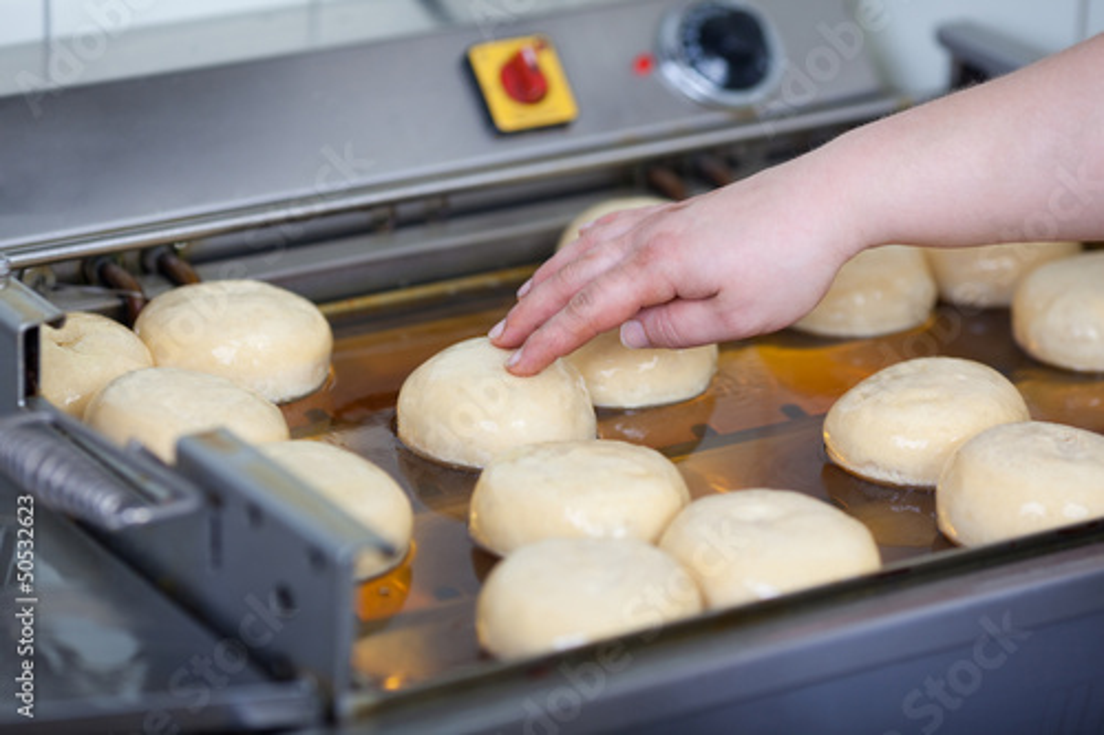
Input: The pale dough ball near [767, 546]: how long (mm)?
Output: 93 millimeters, roughly.
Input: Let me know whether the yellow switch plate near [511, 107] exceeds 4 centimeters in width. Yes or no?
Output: Yes
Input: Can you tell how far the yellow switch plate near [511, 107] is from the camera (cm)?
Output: 114.7 centimeters, roughly.
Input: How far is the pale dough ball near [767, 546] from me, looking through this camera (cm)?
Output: 87.2 centimeters, roughly.
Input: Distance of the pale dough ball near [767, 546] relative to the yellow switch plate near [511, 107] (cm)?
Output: My estimate is 37.1 centimeters.
